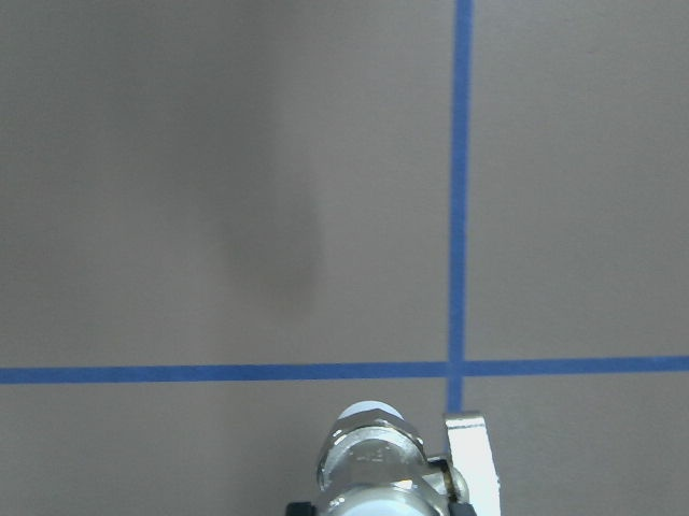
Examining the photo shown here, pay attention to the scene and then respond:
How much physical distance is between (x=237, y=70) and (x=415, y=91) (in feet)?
0.338

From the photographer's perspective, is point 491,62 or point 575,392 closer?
point 491,62

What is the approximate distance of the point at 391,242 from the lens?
31.6cm

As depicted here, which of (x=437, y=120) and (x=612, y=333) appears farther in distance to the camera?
(x=612, y=333)

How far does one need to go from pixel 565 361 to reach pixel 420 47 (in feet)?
0.693

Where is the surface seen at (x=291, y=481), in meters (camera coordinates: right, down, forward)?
(-0.060, 0.142, 0.334)

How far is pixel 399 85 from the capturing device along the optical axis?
0.306 meters

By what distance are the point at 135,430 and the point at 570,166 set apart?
31.2 cm

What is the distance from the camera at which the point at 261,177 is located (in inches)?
12.14

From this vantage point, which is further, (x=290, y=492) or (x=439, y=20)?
(x=290, y=492)

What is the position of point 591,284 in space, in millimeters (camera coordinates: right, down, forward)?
(127, 15, 324)

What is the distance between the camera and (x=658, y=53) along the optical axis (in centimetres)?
31.0

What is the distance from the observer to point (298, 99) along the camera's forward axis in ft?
0.997

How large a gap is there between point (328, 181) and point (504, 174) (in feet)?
0.342

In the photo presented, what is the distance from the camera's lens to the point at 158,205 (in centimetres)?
30.9

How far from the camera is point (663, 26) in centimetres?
30.9

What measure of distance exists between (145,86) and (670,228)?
32.5 cm

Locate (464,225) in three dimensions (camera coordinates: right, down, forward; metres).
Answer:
(0.047, -0.021, 0.317)

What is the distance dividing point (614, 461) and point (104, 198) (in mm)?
357

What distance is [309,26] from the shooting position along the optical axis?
30.1 cm

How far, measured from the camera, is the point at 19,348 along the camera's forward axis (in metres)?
0.317
